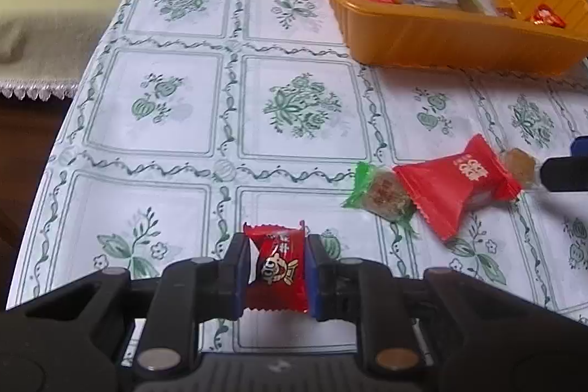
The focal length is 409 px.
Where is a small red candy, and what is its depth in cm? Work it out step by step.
Location: (278, 268)
Opposite edges: (275, 225), (277, 311)
Size in pixels = sqrt((277 - 275)**2 + (311 - 225)**2) = 86 px
True size ~ 3.2 cm
Distance from the camera = focal length * true size / size in pixels = 409 * 3.2 / 86 = 15.2 cm
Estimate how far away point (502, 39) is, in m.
0.246
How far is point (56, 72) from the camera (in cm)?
101.7
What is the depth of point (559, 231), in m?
0.209
